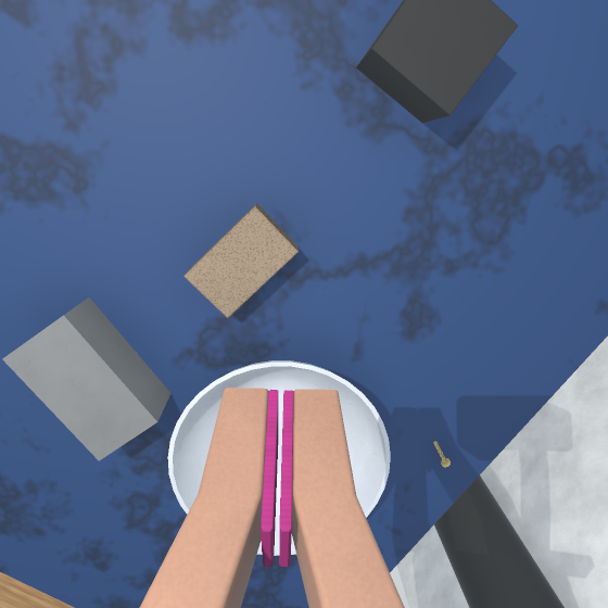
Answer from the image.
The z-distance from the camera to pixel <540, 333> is 36.7 cm.
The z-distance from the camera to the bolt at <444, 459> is 38.8 cm.
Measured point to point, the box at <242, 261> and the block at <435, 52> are 16.0 cm apart.
